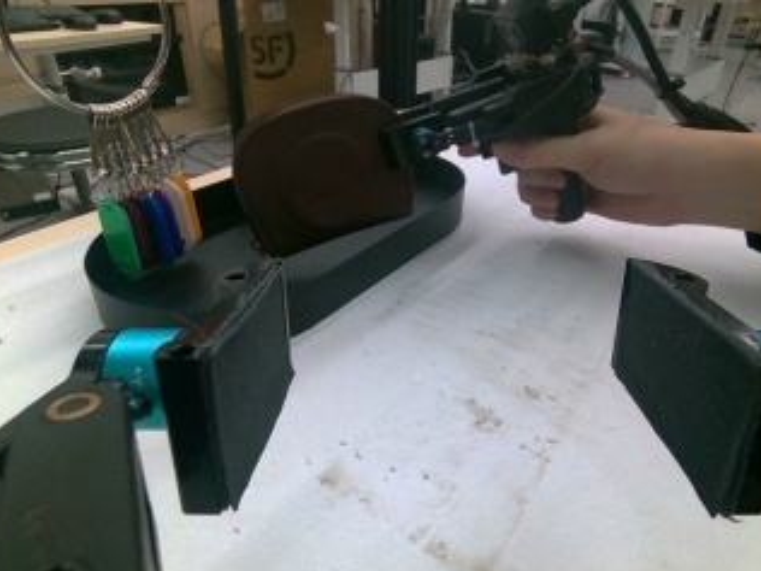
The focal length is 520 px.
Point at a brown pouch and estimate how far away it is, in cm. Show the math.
Pixel: (319, 184)
Edge pixels: (237, 196), (381, 149)
Apparent size = √((381 − 237)² + (196 − 149)²) = 151 px
True size ≈ 9.0 cm
Distance = focal length × true size / apparent size = 520 × 9.0 / 151 = 31.0 cm
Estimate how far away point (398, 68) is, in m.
1.381
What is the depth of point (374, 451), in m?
0.225
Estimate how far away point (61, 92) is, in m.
1.586
